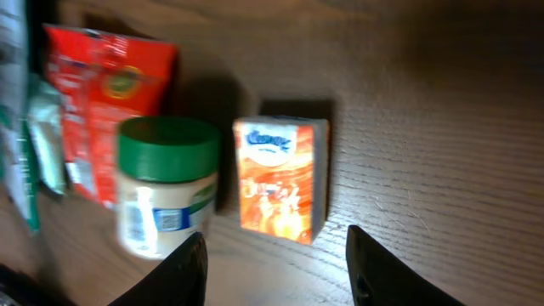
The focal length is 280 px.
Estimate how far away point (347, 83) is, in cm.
16.0
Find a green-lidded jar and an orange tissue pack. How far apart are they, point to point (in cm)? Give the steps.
Green-lidded jar: at (167, 144), depth: about 15.8 cm
Orange tissue pack: at (282, 143), depth: about 15.4 cm
Gap across the image: about 6.6 cm
Depth gap = 15.8 - 15.4 = 0.4 cm
Total distance = sqrt(gap across the image^2 + depth gap^2) = sqrt(6.6^2 + 0.4^2) = 6.6 cm
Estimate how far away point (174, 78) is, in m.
0.213
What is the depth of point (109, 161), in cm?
22.1
